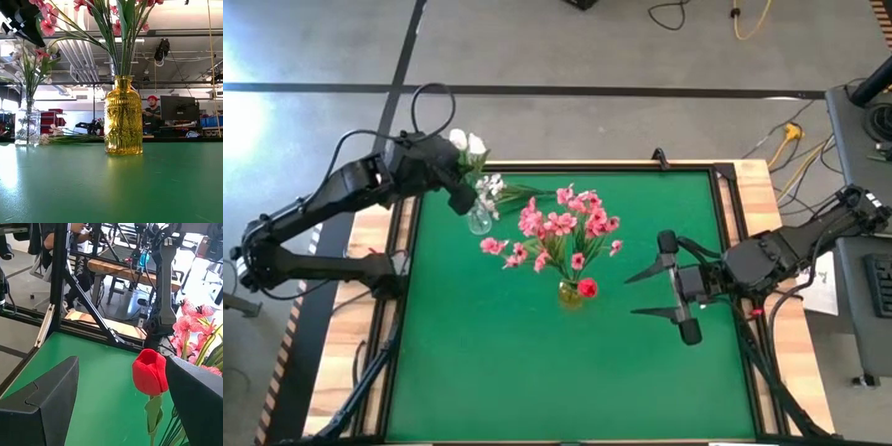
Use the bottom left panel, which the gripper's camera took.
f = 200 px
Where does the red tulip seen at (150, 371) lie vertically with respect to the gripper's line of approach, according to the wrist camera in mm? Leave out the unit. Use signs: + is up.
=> -33
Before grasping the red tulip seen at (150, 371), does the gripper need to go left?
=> No.
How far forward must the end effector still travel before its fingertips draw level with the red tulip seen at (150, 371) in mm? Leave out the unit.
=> 48
